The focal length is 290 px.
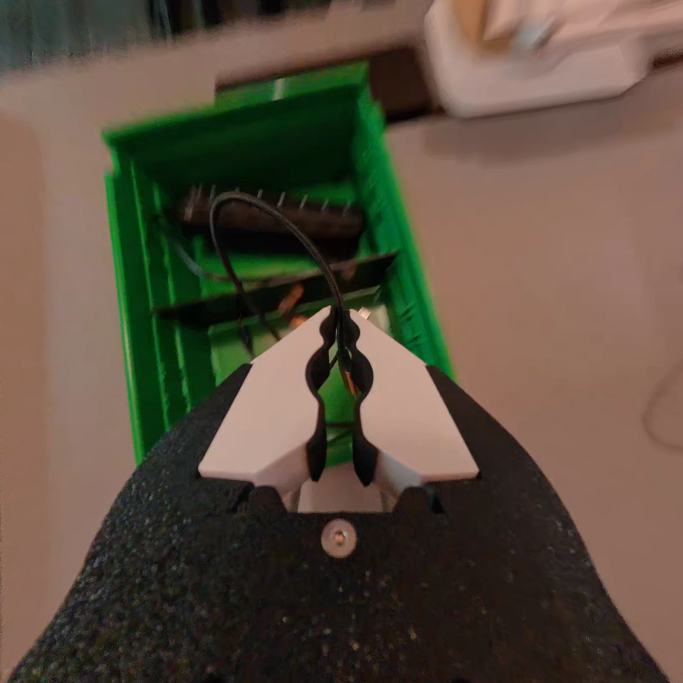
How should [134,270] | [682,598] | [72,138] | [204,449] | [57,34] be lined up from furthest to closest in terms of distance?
[57,34], [72,138], [682,598], [134,270], [204,449]

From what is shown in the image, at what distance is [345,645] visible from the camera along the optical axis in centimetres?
3.9

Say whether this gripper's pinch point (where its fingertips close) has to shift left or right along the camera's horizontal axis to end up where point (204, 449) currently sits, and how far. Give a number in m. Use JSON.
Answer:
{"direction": "left", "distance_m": 0.033}

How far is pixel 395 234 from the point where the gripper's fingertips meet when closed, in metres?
0.108

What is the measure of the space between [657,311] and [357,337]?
36.6cm

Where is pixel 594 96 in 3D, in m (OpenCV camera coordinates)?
(0.291, -0.281, 0.329)

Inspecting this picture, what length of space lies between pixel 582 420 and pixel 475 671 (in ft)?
1.072

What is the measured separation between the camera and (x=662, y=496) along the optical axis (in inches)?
10.47

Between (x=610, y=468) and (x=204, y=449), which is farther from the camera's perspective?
(x=610, y=468)

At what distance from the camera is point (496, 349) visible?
293 mm

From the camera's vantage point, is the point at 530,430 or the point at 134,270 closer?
the point at 134,270

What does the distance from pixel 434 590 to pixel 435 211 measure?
341mm

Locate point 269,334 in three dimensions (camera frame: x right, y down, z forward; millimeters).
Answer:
(-75, -7, 297)

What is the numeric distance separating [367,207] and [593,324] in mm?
259

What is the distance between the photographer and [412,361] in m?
0.098

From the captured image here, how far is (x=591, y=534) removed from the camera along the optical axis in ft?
0.858

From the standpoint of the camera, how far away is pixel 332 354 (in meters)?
0.281

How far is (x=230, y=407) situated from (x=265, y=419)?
11mm

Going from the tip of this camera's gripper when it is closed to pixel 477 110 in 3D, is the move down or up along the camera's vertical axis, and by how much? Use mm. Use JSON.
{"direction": "up", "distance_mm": 252}

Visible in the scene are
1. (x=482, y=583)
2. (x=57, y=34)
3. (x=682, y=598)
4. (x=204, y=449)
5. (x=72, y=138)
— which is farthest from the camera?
(x=57, y=34)

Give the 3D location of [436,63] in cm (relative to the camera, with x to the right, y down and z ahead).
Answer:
(11.3, -33.1, 34.1)

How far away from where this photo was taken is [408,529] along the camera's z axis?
5.1 centimetres

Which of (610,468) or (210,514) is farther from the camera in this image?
(610,468)

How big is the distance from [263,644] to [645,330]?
41.1 cm

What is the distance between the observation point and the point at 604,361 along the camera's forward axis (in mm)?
288

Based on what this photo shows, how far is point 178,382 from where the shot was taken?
0.235m

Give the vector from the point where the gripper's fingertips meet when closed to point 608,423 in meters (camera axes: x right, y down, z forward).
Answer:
(0.259, 0.094, 0.125)
